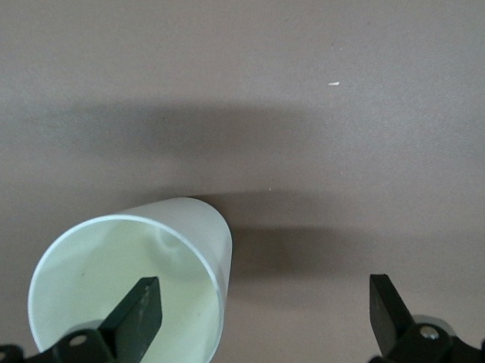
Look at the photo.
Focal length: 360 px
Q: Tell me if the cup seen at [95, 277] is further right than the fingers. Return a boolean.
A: False
